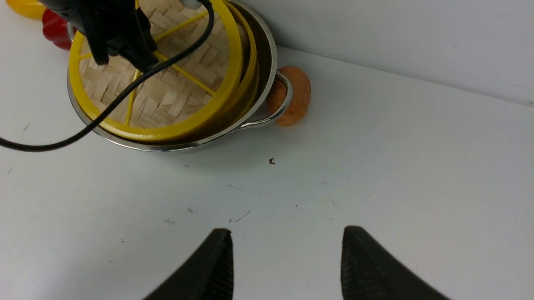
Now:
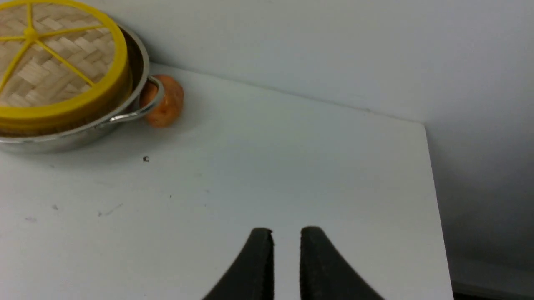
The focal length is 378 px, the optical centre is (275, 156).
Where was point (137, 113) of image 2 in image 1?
[267, 120]
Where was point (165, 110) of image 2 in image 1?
[293, 110]
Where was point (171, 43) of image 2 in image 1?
[297, 27]
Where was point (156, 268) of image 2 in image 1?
[285, 283]
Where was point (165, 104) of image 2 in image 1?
[293, 103]
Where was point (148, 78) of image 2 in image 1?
[276, 75]
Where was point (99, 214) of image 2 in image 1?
[230, 220]
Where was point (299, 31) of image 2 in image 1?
[456, 12]
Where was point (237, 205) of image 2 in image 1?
[367, 218]
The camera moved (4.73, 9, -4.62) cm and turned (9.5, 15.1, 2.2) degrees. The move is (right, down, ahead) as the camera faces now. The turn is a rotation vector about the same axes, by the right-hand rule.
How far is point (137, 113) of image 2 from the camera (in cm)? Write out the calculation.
Same point in image 1: (267, 120)
Lens distortion: small
Corrected for the turn = (267, 120) rotated by (-9.5, -15.1, -2.2) degrees = (164, 185)
Disparity in y = 185 - 113 = 72 px
Pixels from centre = 185 - 156 = 29 px
Depth = (focal length * move down - pixels from centre * move ahead) / disparity = (378 * 9 - 29 * (-4.62)) / 72 = (3402 - (-133.98)) / 72 = 3535.98 / 72 = 49.1 cm
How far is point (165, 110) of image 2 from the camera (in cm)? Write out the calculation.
Same point in image 1: (293, 110)
Lens distortion: small
Corrected for the turn = (293, 110) rotated by (-9.5, -15.1, -2.2) degrees = (191, 174)
Disparity in y = 174 - 110 = 64 px
Pixels from centre = 174 - 156 = 18 px
Depth = (focal length * move down - pixels from centre * move ahead) / disparity = (378 * 9 - 18 * (-4.62)) / 64 = (3402 - (-83.16)) / 64 = 3485.16 / 64 = 54.5 cm
